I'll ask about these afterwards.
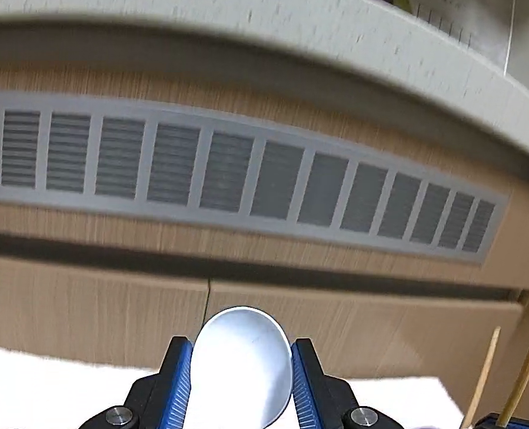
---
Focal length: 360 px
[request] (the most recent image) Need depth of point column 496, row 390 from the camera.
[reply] Approx. 470 millimeters.
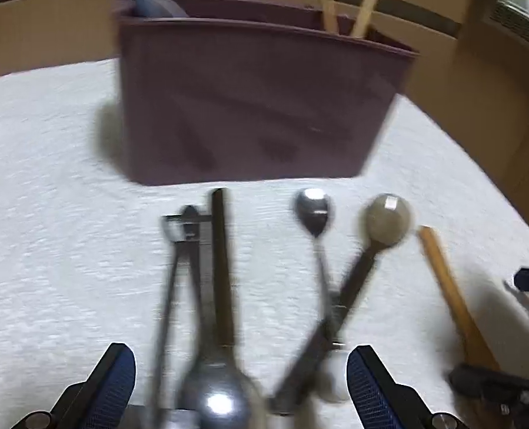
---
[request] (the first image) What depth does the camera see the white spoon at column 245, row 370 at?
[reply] Approx. 125 millimeters.
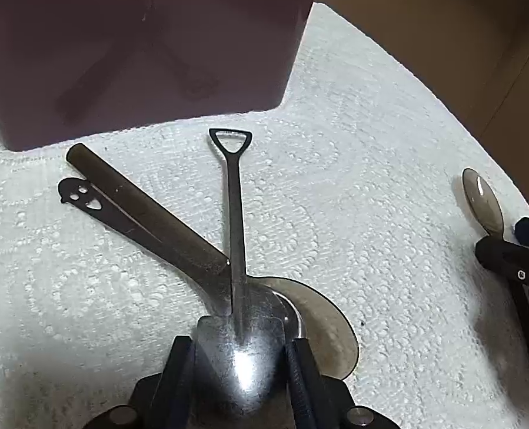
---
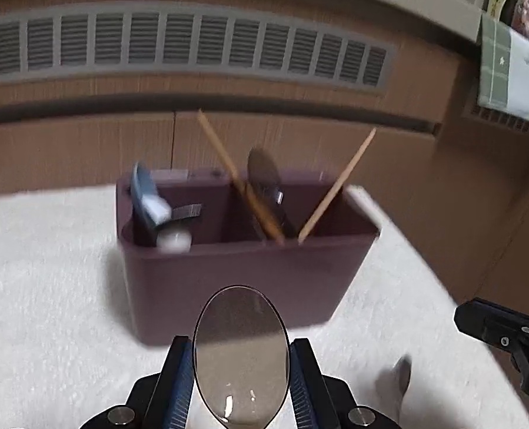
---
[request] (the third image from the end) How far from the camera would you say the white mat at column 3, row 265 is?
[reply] Approx. 153 millimeters.
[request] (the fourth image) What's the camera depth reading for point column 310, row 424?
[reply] Approx. 77 millimeters.
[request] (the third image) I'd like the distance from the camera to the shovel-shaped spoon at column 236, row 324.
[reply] Approx. 123 millimeters.
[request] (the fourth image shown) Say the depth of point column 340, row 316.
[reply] Approx. 328 millimeters.
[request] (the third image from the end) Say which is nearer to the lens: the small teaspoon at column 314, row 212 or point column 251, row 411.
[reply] Point column 251, row 411.
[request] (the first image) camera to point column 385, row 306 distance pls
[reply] Approx. 334 millimeters.
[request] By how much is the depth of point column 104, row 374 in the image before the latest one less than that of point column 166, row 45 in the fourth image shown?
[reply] 244 millimeters.
